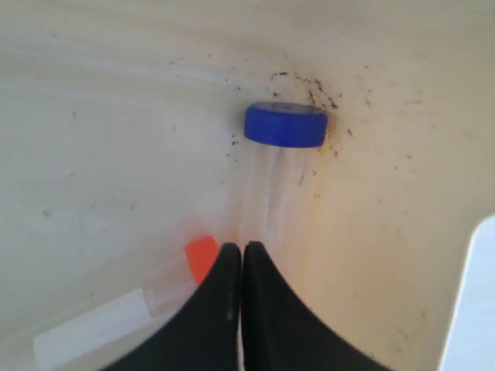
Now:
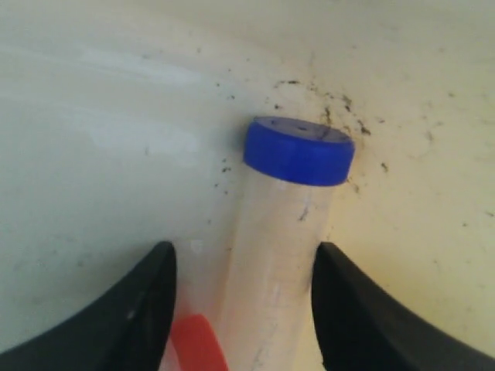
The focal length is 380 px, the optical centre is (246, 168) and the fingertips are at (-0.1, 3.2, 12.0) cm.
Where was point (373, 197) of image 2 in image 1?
[345, 158]
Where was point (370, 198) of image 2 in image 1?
[344, 159]
